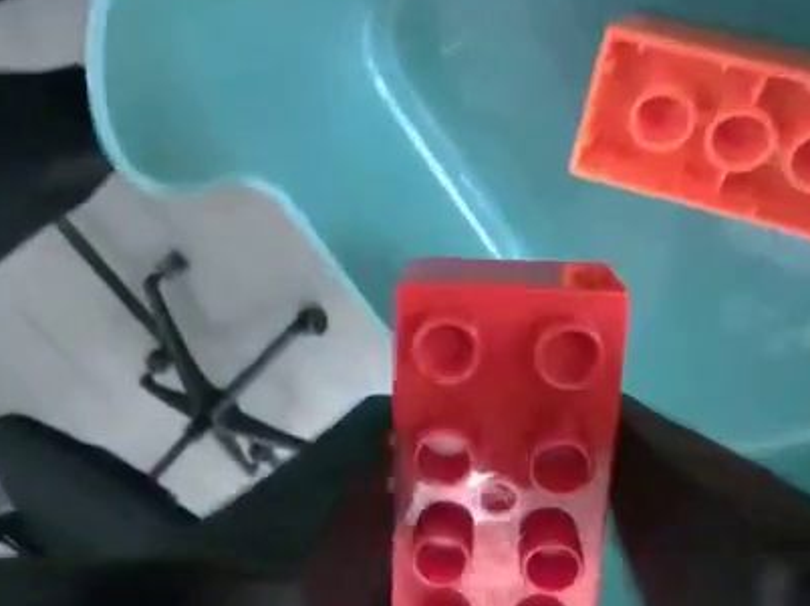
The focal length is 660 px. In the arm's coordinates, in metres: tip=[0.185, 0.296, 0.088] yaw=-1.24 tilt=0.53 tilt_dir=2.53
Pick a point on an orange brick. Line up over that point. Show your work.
Orange brick: pixel (762, 131)
Spot straight below the gripper: (506, 419)
Offset right in the image ≈ 0.027 m
Offset up in the image ≈ 0.032 m
Image right, in the arm's axes = (cos(yaw), sin(yaw)) = (cos(-1.24), sin(-1.24)) = (0.325, -0.946)
Image up, in the arm's axes = (-sin(yaw), cos(yaw)) = (0.946, 0.325)
Move = offset right × image right + offset up × image up = 0.027 × (0.325, -0.946) + 0.032 × (0.946, 0.325) = (0.039, -0.015) m
Target = tip + move = (0.185, 0.296) + (0.039, -0.015) = (0.224, 0.281) m
Length of the move = √(0.039² + (-0.015)²) = 0.042 m
Lined up before moving (within 0.02 m)? 0.042 ≥ 0.02, so no
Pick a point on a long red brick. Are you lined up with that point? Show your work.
Long red brick: pixel (500, 478)
Spot straight below the gripper: (506, 419)
Offset right in the image ≈ 0.005 m
Offset up in the image ≈ 0.007 m (measured parallel to the ground, though from here the point appears below the landing spot)
Image right, in the arm's axes = (cos(yaw), sin(yaw)) = (cos(-1.24), sin(-1.24)) = (0.325, -0.946)
Image up, in the arm's axes = (-sin(yaw), cos(yaw)) = (0.946, 0.325)
Move = offset right × image right + offset up × image up = 0.005 × (0.325, -0.946) + 0.007 × (0.946, 0.325) = (0.008, -0.002) m
Target = tip + move = (0.185, 0.296) + (0.008, -0.002) = (0.193, 0.294) m
Length of the move = √(0.008² + (-0.002)²) = 0.008 m
Lined up (within 0.02 m)? 0.008 < 0.02, so yes
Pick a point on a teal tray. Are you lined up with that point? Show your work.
Teal tray: pixel (291, 87)
Spot straight below the gripper: (506, 419)
Offset right in the image ≈ -0.080 m
Offset up in the image ≈ 0.025 m
Image right, in the arm's axes = (cos(yaw), sin(yaw)) = (cos(-1.24), sin(-1.24)) = (0.325, -0.946)
Image up, in the arm's axes = (-sin(yaw), cos(yaw)) = (0.946, 0.325)
Move = offset right × image right + offset up × image up = -0.080 × (0.325, -0.946) + 0.025 × (0.946, 0.325) = (-0.002, 0.084) m
Target = tip + move = (0.185, 0.296) + (-0.002, 0.084) = (0.183, 0.380) m
Length of the move = √((-0.002)² + 0.084²) = 0.084 m
Lined up (within 0.02 m)? 0.084 ≥ 0.02, so no
